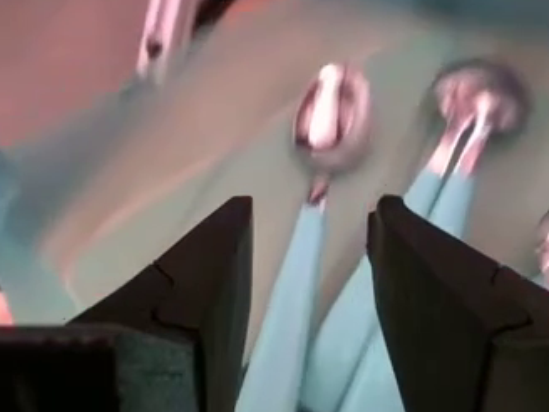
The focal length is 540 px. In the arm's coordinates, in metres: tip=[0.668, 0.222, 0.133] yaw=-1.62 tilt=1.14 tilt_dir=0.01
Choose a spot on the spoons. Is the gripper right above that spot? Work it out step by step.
Spoons: pixel (322, 118)
Where the gripper would land: (327, 394)
Offset right in the picture: about 0.008 m
Offset up in the picture: about 0.121 m
Picture right, in the arm's axes = (cos(yaw), sin(yaw)) = (cos(-1.62), sin(-1.62)) = (-0.049, -0.999)
Picture up, in the arm's axes = (-sin(yaw), cos(yaw)) = (0.999, -0.049)
Move = offset right * picture right + offset up * picture up = 0.008 * (-0.049, -0.999) + 0.121 * (0.999, -0.049) = (0.120, -0.014) m
New position = tip + move = (0.668, 0.222) + (0.120, -0.014) = (0.788, 0.208) m
Distance to move = sqrt(0.120^2 + (-0.014)^2) = 0.121 m
Lined up (within 0.02 m)? 0.121 >= 0.02, so no
